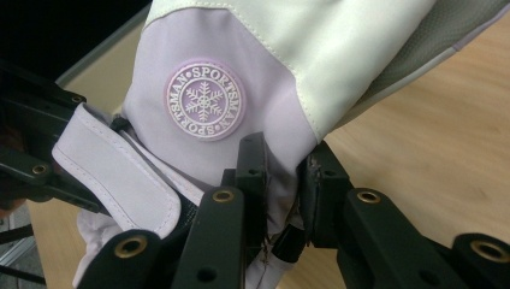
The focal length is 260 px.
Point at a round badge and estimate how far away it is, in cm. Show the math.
Position in the image: (205, 101)
Opposite edges: (166, 101), (242, 101)
Span in pixels = 242 - 166 = 76 px
Actual span ~ 2.7 cm
Distance from the camera = focal length * actual span / span in pixels = 260 * 2.7 / 76 = 9.2 cm
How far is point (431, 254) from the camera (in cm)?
5.1
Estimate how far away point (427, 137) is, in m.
0.242
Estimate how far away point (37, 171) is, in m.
0.123
